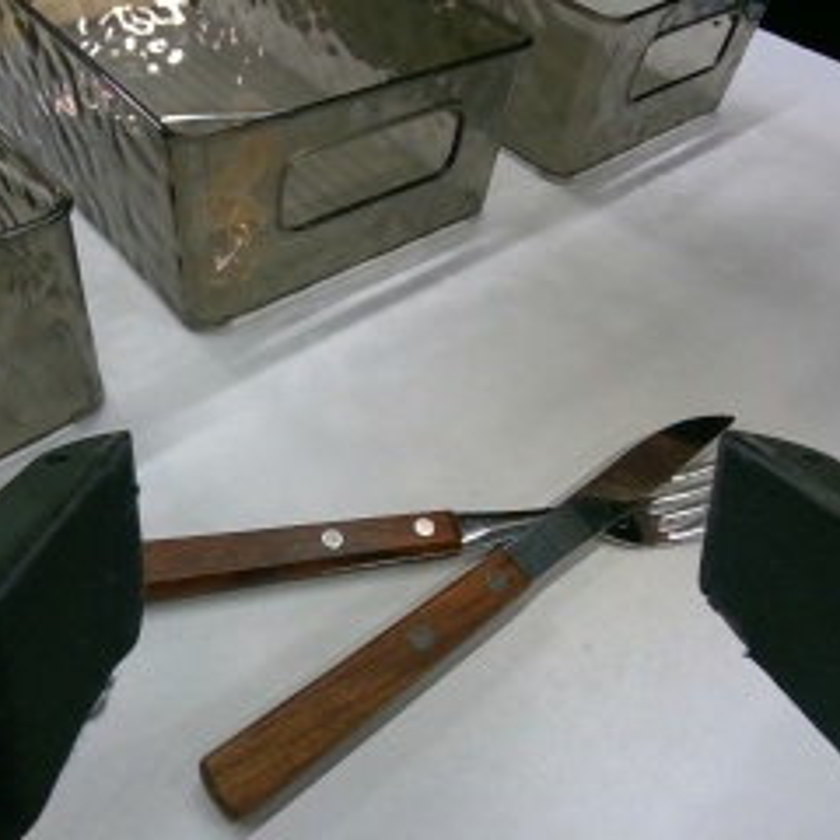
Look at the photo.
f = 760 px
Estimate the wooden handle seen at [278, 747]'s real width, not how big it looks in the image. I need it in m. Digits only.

0.014

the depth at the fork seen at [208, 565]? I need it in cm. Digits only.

20.3

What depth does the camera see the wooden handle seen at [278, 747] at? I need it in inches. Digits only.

6.9

